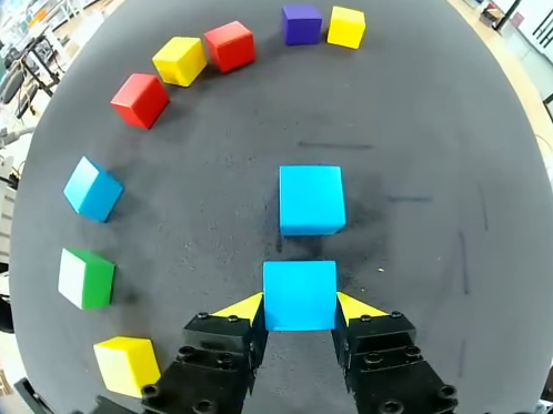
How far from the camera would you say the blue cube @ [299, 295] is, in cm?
9.2 centimeters
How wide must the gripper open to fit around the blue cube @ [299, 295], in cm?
3.0 centimeters
